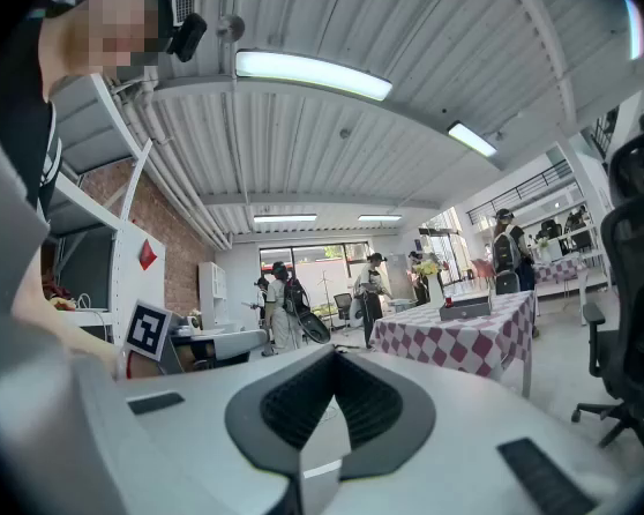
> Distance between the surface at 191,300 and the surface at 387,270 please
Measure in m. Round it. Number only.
4.8
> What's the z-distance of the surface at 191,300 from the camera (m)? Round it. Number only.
2.6
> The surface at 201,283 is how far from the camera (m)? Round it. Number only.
2.9
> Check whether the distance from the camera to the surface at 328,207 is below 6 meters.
Yes
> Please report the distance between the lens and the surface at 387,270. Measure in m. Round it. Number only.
4.9
